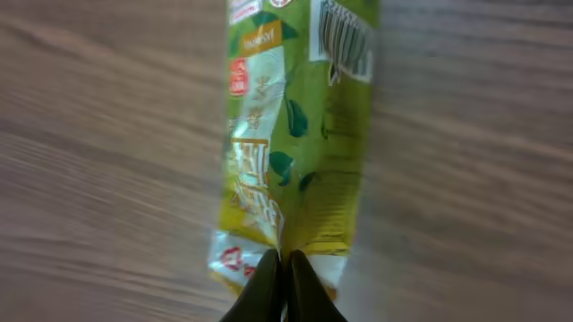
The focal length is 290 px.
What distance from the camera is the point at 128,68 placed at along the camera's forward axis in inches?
6.87

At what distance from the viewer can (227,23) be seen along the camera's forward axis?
0.504 ft

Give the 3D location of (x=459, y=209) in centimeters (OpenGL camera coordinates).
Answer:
(9.8, -2.8, -16.1)

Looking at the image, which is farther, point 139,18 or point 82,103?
point 82,103

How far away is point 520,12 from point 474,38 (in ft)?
0.06

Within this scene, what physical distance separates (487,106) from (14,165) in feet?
1.05

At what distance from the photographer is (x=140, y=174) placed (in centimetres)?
20.0

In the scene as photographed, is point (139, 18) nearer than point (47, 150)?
Yes

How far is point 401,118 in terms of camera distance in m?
0.15

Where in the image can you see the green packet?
[291, 134]

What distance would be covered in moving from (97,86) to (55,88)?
0.03 m

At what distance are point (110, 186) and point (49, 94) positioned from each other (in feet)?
0.24

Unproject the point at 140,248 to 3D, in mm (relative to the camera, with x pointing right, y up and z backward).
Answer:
(-111, -69, -224)

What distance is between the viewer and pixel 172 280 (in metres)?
0.23

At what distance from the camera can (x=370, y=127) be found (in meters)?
0.16

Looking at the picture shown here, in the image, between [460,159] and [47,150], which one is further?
[47,150]

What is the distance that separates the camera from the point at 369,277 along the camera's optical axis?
7.42 inches

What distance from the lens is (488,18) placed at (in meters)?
0.13
